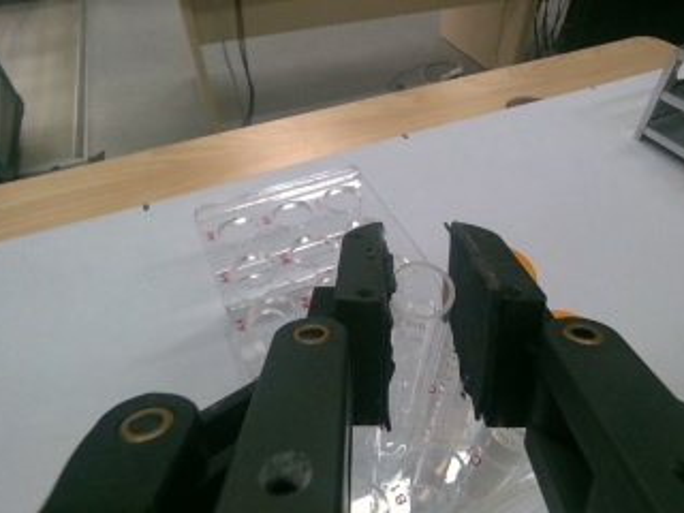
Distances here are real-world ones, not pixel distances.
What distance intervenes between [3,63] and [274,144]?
2325mm

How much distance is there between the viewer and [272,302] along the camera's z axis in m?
0.17

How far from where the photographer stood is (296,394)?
0.06m

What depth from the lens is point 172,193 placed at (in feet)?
1.19

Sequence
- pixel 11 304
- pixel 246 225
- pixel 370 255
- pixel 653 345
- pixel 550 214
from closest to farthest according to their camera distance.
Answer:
pixel 370 255
pixel 246 225
pixel 653 345
pixel 11 304
pixel 550 214

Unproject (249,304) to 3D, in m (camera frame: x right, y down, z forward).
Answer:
(-0.034, 0.018, 0.174)

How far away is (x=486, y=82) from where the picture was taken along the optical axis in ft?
1.55

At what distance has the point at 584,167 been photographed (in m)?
0.34

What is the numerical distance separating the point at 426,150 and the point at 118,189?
0.787 feet

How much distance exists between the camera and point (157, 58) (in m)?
2.10

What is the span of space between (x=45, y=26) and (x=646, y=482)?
9.890 ft

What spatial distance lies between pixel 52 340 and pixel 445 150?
283 mm

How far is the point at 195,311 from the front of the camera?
26.0 cm

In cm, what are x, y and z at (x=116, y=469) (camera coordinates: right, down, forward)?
(-2.5, 2.4, 5.3)

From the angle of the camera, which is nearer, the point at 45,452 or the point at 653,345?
the point at 45,452

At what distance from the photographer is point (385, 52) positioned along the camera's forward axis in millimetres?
2068

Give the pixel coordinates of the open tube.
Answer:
(420, 293)

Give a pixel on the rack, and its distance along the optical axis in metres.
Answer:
(285,242), 0.194 metres

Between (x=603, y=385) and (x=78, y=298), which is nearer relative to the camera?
(x=603, y=385)
